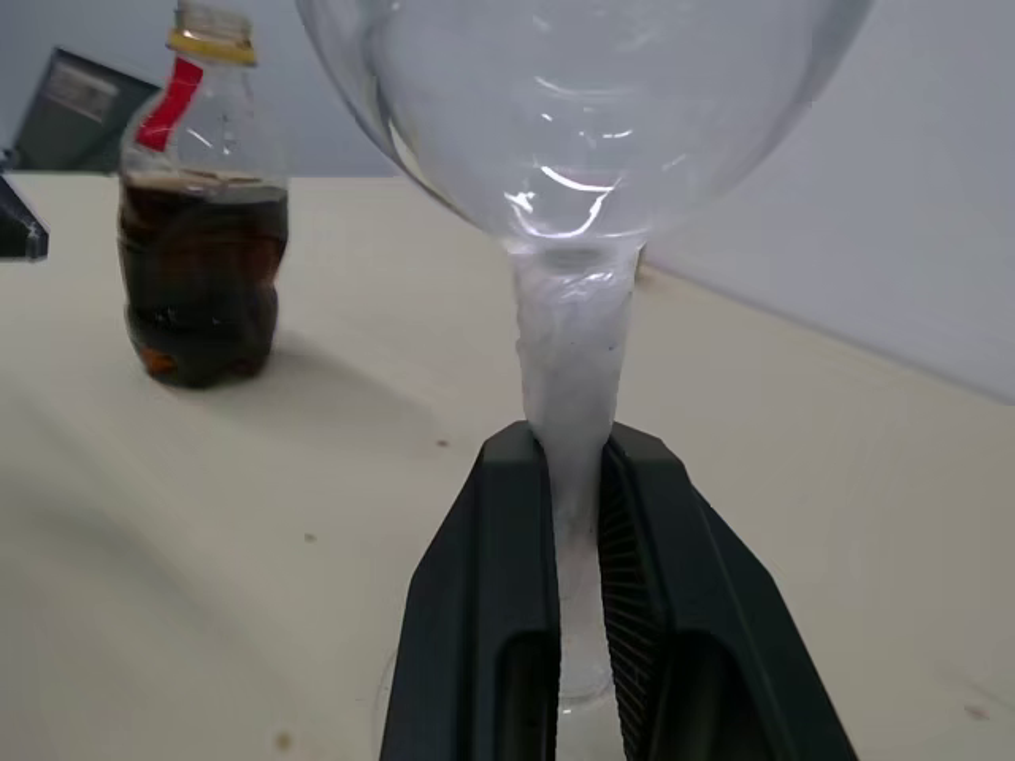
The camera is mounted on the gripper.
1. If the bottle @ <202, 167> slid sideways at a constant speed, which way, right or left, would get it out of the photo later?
right
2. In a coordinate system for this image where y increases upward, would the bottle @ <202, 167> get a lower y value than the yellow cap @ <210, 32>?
yes
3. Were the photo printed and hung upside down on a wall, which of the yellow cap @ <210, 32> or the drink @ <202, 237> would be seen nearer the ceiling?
the drink
